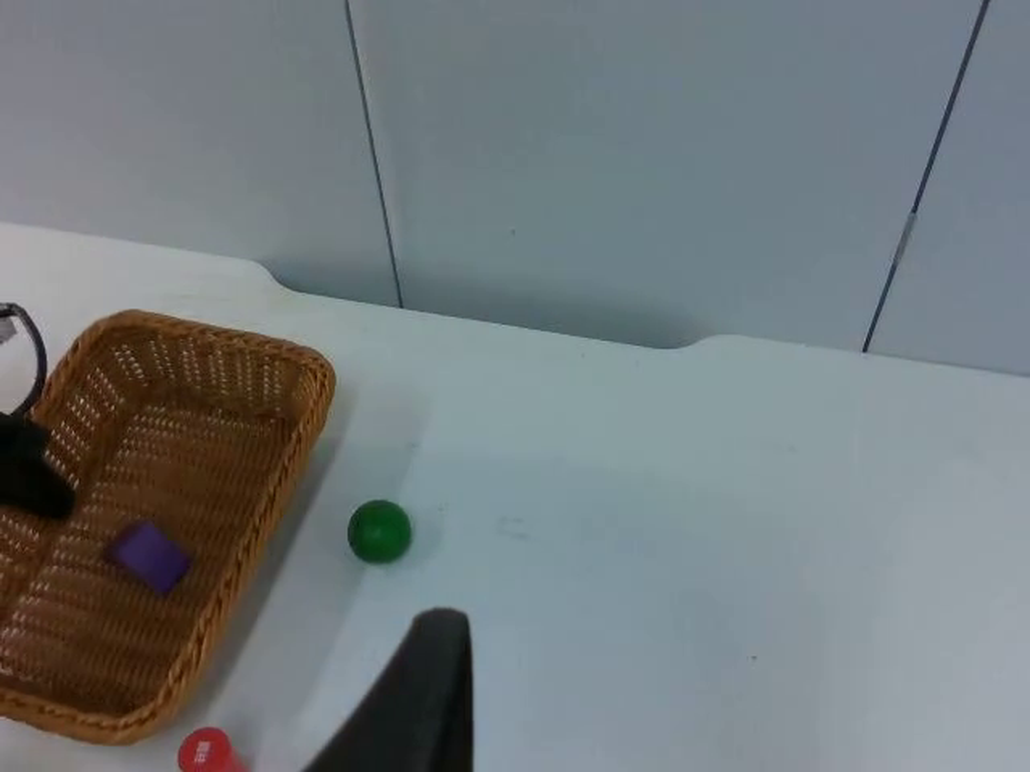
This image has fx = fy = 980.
From where the picture was taken, the basket is about 0.731 meters away.
At its longest, the block measures roughly 0.050 meters.
The block sits 0.659 meters from the camera.
